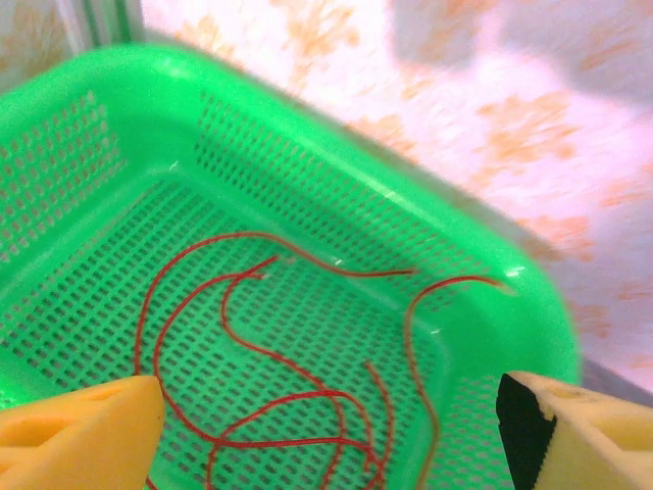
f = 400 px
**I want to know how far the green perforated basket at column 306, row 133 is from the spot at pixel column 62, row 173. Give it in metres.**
0.171

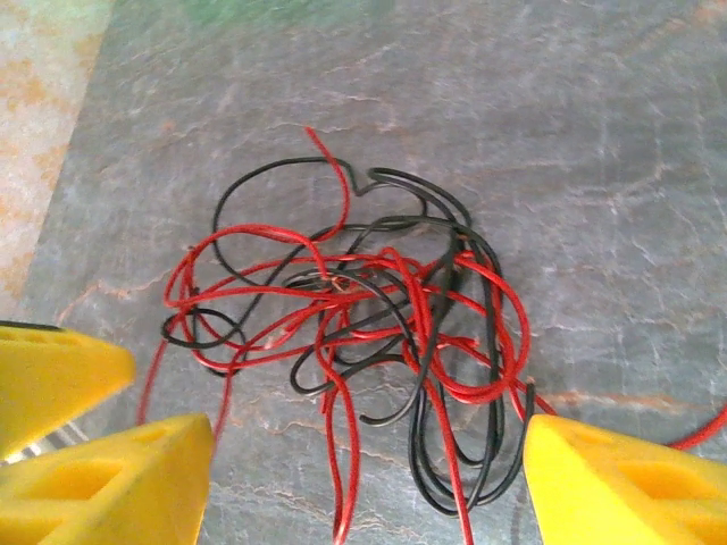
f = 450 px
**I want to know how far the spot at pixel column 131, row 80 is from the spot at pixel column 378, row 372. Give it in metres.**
0.386

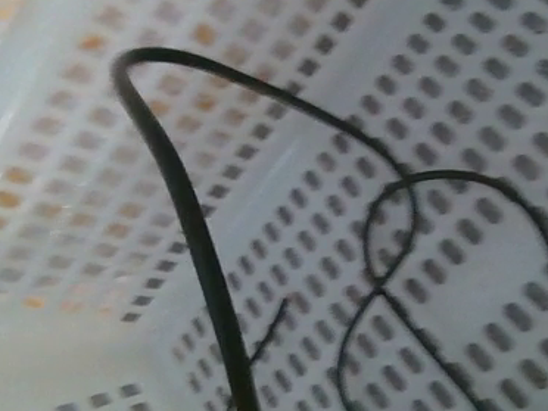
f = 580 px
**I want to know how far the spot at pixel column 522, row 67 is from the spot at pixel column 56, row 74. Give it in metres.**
0.150

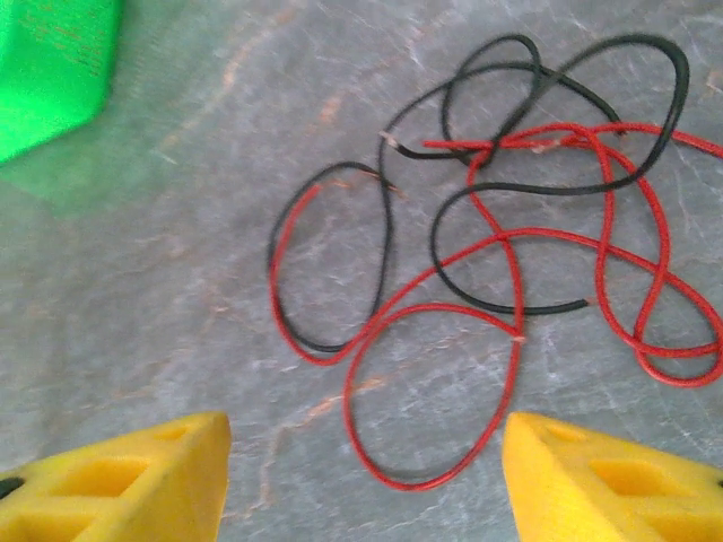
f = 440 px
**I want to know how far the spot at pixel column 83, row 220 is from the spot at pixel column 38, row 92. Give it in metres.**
0.115

